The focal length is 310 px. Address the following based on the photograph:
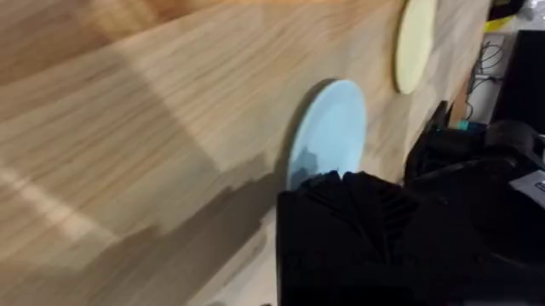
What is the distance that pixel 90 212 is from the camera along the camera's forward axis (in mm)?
105

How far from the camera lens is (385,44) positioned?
28.4 centimetres

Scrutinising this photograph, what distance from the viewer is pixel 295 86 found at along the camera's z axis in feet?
0.605

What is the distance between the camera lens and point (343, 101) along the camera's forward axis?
22.6 centimetres

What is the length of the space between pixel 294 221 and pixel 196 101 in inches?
2.73

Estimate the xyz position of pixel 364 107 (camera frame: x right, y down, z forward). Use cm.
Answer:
(7.7, -4.0, 25.5)

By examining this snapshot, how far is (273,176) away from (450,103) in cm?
63.4

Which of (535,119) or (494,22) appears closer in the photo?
(494,22)

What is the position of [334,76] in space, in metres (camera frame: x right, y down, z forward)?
(0.046, -0.057, 0.221)

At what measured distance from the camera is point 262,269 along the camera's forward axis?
20.9cm

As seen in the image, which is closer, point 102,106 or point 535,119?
point 102,106

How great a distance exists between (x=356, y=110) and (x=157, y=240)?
17.9 centimetres

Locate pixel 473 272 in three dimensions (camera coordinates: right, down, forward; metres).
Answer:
(0.074, 0.043, 0.113)

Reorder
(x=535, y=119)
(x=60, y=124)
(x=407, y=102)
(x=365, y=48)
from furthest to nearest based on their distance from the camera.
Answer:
1. (x=535, y=119)
2. (x=407, y=102)
3. (x=365, y=48)
4. (x=60, y=124)

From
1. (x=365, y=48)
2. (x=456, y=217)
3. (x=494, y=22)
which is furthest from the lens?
(x=494, y=22)

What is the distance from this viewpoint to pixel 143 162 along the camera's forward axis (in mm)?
117

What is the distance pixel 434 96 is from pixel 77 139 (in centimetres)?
54.8

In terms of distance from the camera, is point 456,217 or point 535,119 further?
point 535,119

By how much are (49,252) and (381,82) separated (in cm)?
28.8

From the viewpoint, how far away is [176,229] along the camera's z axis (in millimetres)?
138

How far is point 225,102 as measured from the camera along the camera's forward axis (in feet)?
0.468

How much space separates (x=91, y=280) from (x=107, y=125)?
56 mm

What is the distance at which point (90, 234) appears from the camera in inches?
4.20
